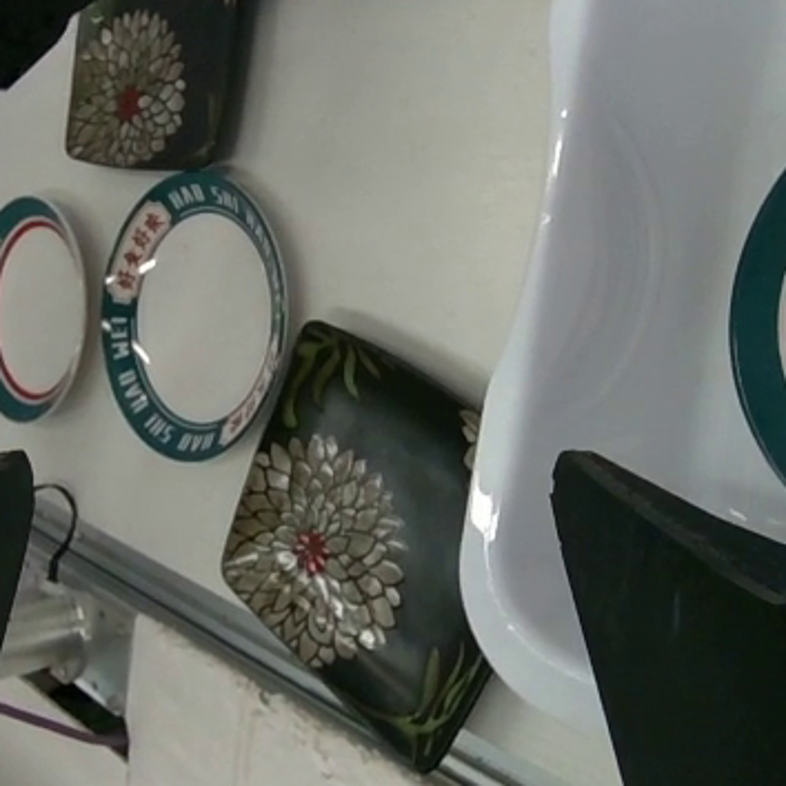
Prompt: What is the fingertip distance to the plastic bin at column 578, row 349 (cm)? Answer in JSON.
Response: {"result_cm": 18.7}

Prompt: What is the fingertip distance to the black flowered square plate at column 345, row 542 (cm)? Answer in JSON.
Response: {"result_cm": 38.2}

